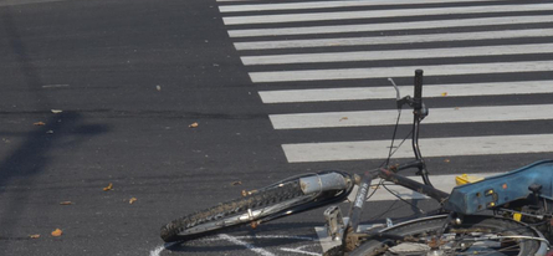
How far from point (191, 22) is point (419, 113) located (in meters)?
9.03

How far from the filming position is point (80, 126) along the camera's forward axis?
9885mm

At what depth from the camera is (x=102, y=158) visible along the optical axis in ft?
29.0

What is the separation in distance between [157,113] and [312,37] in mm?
4097

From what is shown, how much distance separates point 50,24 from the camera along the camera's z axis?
15.1m

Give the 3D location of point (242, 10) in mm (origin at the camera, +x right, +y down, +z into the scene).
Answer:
(-485, -1698, 15863)

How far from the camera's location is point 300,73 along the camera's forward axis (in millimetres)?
11908

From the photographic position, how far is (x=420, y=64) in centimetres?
1214

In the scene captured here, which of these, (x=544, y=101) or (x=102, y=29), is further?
(x=102, y=29)

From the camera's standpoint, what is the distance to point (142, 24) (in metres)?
14.8

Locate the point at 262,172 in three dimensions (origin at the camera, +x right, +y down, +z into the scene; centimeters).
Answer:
(-10, 34, 835)

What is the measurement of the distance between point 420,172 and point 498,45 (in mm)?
7086

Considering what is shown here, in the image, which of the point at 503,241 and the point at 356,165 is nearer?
the point at 503,241

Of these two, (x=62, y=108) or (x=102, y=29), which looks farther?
(x=102, y=29)

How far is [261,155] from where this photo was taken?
28.9 ft

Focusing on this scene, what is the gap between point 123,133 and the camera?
9.59 metres

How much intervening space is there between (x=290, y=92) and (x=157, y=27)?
3980 millimetres

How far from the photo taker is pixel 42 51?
43.6ft

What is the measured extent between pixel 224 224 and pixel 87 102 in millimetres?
4857

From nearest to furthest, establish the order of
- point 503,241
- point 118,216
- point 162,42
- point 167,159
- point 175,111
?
point 503,241
point 118,216
point 167,159
point 175,111
point 162,42

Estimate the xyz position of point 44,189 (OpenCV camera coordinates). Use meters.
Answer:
(-1.70, 0.45, 8.07)

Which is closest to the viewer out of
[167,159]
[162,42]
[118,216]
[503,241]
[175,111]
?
[503,241]

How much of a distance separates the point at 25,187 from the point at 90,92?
3138 millimetres
